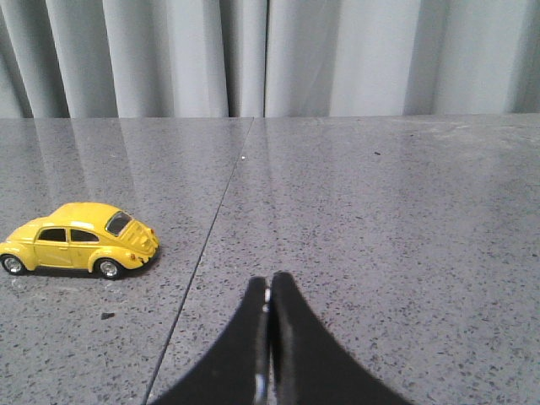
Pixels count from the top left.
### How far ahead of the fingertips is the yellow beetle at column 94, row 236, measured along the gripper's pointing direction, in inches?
5.9 in.

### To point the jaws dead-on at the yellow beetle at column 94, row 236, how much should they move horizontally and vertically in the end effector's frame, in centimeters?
Left 11.8 cm and down 5.3 cm.

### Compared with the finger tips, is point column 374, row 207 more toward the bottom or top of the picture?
Top.

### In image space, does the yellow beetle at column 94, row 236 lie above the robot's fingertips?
Yes.

